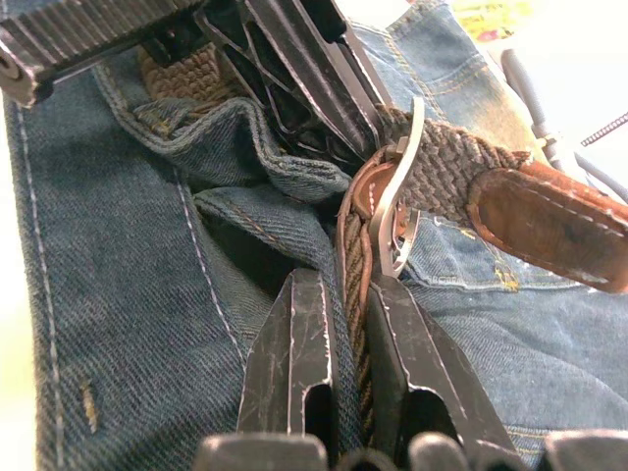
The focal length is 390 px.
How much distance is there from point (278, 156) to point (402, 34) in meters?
0.262

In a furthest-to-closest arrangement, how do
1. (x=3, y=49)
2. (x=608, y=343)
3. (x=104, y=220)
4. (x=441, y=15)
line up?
(x=441, y=15)
(x=608, y=343)
(x=104, y=220)
(x=3, y=49)

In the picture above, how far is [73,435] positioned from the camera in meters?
0.073

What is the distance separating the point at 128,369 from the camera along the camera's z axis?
0.269 ft

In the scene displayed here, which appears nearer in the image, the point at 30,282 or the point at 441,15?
the point at 30,282

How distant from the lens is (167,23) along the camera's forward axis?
0.100 metres

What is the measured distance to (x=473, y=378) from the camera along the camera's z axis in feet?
0.210

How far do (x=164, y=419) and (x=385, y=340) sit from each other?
0.049m

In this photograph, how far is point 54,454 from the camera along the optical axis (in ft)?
0.235

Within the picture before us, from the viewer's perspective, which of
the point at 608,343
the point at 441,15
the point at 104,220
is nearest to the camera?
the point at 104,220

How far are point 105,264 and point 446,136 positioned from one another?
0.288ft

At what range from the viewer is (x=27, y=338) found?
8.3 cm

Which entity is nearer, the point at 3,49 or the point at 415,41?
the point at 3,49

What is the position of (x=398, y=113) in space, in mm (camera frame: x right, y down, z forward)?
(22, -31, 99)

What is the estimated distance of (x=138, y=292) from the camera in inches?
3.66

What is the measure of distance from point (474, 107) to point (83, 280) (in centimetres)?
29.3

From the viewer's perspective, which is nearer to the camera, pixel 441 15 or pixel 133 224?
pixel 133 224

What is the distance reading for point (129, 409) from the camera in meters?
0.077

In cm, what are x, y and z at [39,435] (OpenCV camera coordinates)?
(-5.3, 3.9, 7.3)

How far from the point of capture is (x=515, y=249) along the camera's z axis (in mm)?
88

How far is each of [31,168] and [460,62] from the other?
0.296 meters

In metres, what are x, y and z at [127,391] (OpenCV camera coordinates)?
(-0.039, 0.033, 0.079)

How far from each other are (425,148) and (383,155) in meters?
0.011
